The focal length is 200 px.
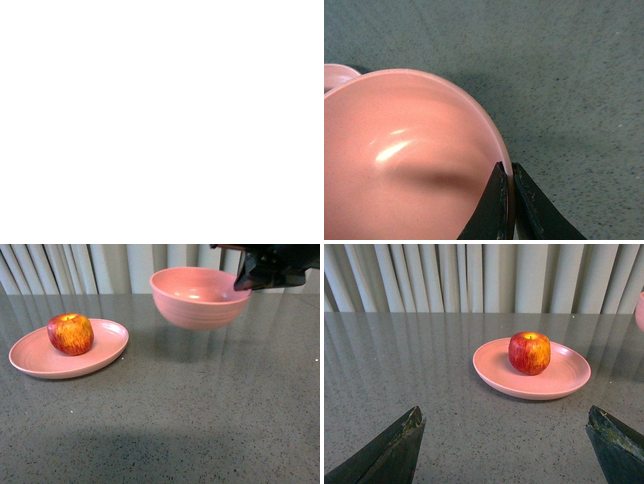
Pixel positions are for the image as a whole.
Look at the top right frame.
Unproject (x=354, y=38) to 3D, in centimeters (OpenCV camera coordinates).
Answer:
(-22.8, -14.8, 34.7)

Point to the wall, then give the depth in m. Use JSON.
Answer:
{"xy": [508, 173], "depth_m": 0.088}

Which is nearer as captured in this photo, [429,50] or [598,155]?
[598,155]

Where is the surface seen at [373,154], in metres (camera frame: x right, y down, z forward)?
(-0.082, 0.024, 0.146)

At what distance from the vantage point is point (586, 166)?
0.672 feet

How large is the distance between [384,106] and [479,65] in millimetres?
168

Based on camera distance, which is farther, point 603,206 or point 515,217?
point 603,206

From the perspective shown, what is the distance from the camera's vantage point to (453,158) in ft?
0.462

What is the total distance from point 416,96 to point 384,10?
12.98 inches

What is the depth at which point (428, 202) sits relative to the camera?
0.458ft

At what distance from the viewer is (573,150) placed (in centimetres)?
21.3

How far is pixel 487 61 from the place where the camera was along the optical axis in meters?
0.275

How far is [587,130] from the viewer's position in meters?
0.217

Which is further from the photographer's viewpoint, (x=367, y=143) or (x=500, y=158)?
(x=367, y=143)

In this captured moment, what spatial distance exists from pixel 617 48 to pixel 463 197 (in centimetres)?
25.4

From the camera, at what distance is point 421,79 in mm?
106

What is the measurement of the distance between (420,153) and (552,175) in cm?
13.8

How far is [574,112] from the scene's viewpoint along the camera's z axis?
0.226m
